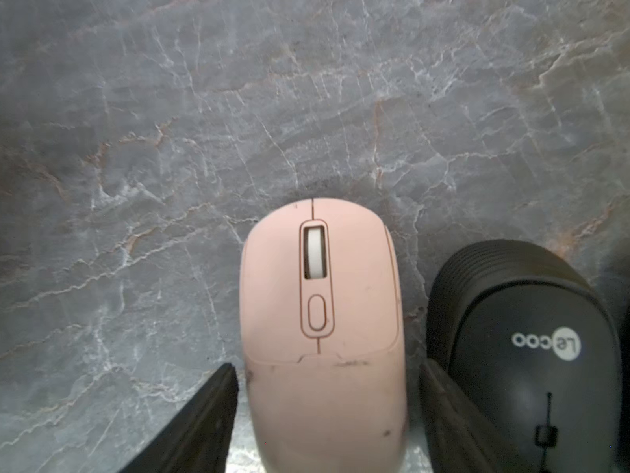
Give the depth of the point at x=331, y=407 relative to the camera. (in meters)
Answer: roughly 0.081 meters
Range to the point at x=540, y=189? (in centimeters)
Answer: roughly 11.6 centimeters
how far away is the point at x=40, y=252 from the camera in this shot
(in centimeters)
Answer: roughly 13.2 centimeters
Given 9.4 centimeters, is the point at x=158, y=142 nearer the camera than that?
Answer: no
